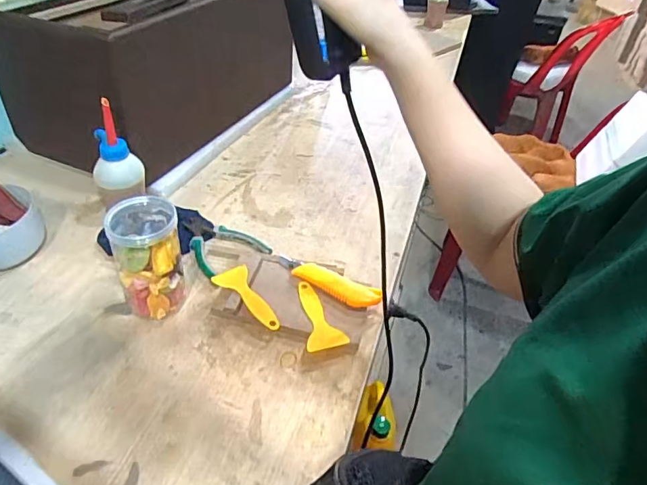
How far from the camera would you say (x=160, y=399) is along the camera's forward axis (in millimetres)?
565

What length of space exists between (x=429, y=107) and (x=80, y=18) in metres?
0.90

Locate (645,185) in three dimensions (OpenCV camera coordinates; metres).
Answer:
(0.169, -0.030, 0.254)

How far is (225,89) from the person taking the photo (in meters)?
1.27

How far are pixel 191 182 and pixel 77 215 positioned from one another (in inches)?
8.31

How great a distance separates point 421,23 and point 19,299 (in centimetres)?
187.9

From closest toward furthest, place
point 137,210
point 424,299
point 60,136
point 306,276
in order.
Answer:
point 137,210 → point 306,276 → point 60,136 → point 424,299

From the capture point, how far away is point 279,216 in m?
0.86

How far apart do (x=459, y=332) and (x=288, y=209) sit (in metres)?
1.18

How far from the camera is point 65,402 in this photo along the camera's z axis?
0.55 m

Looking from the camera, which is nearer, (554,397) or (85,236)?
(554,397)

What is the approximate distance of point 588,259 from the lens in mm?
273

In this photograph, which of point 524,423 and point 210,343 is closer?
point 524,423

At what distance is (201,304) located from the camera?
0.68m

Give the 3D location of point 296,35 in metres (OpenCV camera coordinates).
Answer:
(-0.025, -0.186, 0.413)

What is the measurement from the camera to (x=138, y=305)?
641 mm

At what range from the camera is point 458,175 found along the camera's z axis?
450mm

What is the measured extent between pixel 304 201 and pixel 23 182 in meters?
0.52

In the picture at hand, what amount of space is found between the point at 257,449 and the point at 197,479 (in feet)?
0.22

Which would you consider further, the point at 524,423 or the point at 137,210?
the point at 137,210

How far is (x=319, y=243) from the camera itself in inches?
31.62

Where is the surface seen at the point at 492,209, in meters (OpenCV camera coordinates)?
(0.151, -0.030, 0.429)

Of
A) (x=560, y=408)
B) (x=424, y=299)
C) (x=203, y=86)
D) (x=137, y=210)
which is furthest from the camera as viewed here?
(x=424, y=299)
